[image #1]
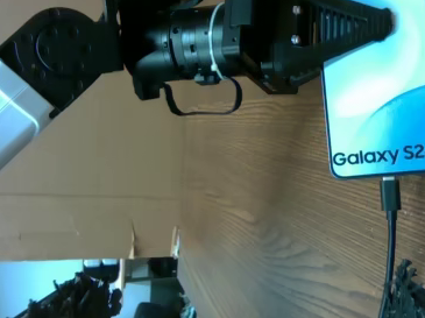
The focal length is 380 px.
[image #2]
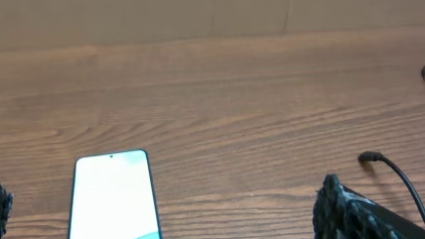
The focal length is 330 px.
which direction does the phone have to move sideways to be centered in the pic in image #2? right
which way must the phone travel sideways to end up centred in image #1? left
